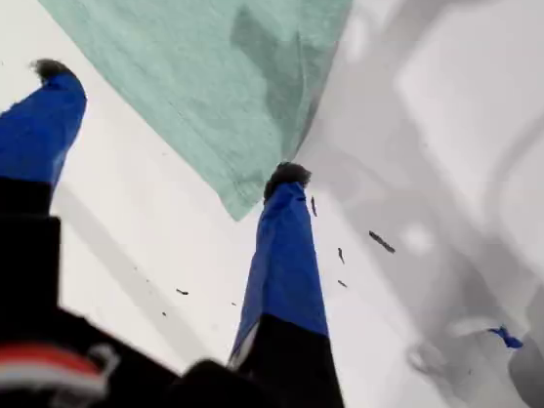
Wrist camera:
Prompt: how much further is the spot at (218, 131) than the spot at (402, 20) from the cam
Response: 6.7cm

Prompt: Quick sanity check: the spot at (483, 353) more than 12cm out from the camera? (yes/no)
Response: yes

Prompt: Quick one: depth of the spot at (431, 273)?
Response: 22.5cm

Prompt: Next: the spot at (462, 300) or the spot at (199, 74), which is closer to the camera?
Response: the spot at (462, 300)

